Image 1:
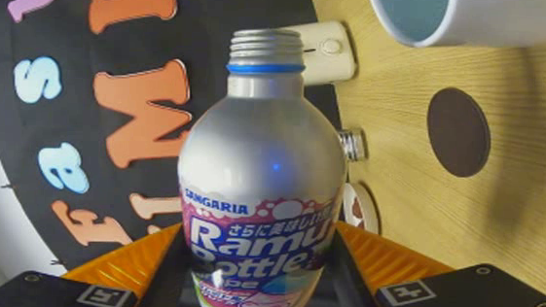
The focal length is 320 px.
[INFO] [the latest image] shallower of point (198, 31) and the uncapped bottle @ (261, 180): uncapped bottle @ (261, 180)
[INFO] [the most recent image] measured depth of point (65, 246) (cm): 105.6
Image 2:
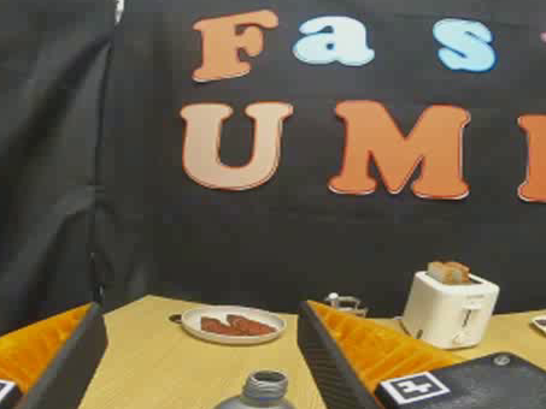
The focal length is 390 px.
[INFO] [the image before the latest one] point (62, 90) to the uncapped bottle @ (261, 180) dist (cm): 100.9
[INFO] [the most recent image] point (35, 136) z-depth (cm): 94.2
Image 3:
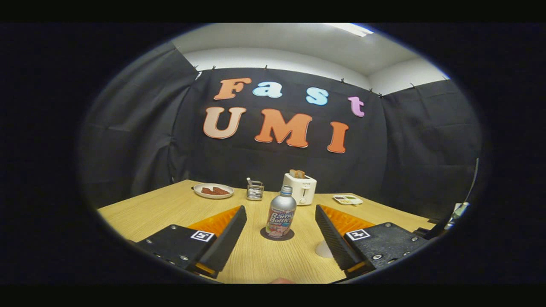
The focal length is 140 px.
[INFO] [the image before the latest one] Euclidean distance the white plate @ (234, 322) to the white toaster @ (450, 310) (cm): 47.0
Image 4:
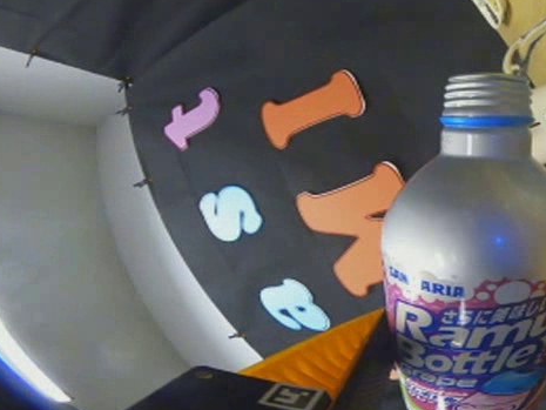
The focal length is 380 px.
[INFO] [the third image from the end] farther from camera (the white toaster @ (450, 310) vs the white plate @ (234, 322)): white plate
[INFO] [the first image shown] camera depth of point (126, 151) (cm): 91.0
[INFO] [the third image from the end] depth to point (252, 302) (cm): 108.9
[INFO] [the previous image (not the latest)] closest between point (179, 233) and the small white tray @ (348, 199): point (179, 233)
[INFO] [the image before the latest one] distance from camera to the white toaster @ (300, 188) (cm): 62.6
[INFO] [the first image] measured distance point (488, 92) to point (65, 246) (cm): 140.9
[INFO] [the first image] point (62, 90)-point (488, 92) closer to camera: point (488, 92)
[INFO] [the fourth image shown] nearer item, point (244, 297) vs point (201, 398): point (201, 398)
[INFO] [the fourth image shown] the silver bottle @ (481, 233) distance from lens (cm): 8.8
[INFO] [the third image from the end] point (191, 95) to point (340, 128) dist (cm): 46.2
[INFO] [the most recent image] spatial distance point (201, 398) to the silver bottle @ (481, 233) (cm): 9.3
